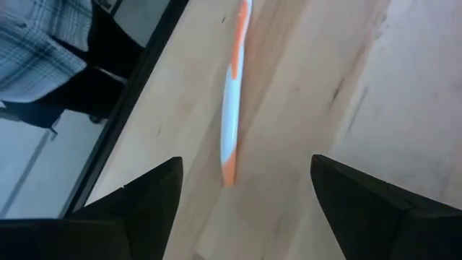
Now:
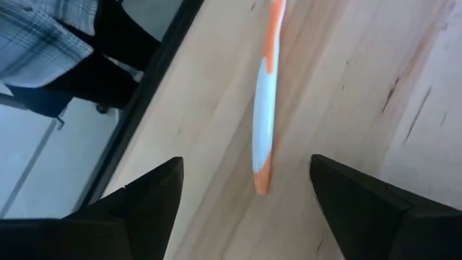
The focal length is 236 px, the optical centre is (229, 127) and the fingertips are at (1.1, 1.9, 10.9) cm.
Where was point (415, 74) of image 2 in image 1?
[356, 75]
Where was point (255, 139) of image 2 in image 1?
[222, 137]
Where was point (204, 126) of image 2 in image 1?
[181, 127]
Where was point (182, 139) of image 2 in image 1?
[161, 139]
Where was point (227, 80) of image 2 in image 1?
[201, 85]
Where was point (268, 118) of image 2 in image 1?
[233, 119]
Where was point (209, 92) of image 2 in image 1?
[186, 97]
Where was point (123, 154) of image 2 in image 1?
[109, 155]
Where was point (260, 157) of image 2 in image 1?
[227, 152]
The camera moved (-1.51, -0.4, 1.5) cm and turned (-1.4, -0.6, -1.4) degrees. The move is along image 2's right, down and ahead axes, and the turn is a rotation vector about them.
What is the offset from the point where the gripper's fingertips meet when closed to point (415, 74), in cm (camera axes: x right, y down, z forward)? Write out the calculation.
In image 1: (356, 75)
Lens distortion: small
Corrected for the turn = (356, 75) rotated by (1.4, 0.6, 1.4) degrees = (361, 72)
Disparity in x = 361 - 415 = -54 px
Pixels from centre = 361 - 229 = 132 px
Depth = (focal length * move right - pixels from centre * move ahead) / disparity = (236 * (-1.51) - 132 * 1.5) / (-54) = (-356.36 - 198) / (-54) = -554.36 / (-54) = 10.3 cm
Right of the camera ~ 8.3 cm
Down from the camera ~ -2.4 cm
From the fingertips = (right, down, depth) - fingertips = (8.3, -2.4, 10.3) - (1.1, 1.9, 10.9) = (7.2, -4.3, -0.6) cm
Is that point where the fingertips would close? no
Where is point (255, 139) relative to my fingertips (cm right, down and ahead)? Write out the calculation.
In image 1: (222, 137)
Lens distortion: small
Corrected for the turn = (222, 137) rotated by (1.4, 0.6, 1.4) degrees = (224, 131)
Disparity in x = 224 - 255 = -31 px
Pixels from centre = 224 - 229 = -5 px
Depth = (focal length * move right - pixels from centre * move ahead) / disparity = (236 * (-1.51) - (-5) * 1.5) / (-31) = (-356.36 - (-7.5)) / (-31) = -348.86 / (-31) = 11.3 cm
Right of the camera = (x - centre x) * depth / focal length = (255 - 229) * 11.3 / 236 = 1.2 cm
Down from the camera = (y - centre y) * depth / focal length = (139 - 127) * 11.3 / 236 = 0.6 cm
From the fingertips = (right, down, depth) - fingertips = (1.2, 0.6, 11.3) - (1.1, 1.9, 10.9) = (0.1, -1.3, 0.4) cm
Is that point where the fingertips would close? maybe
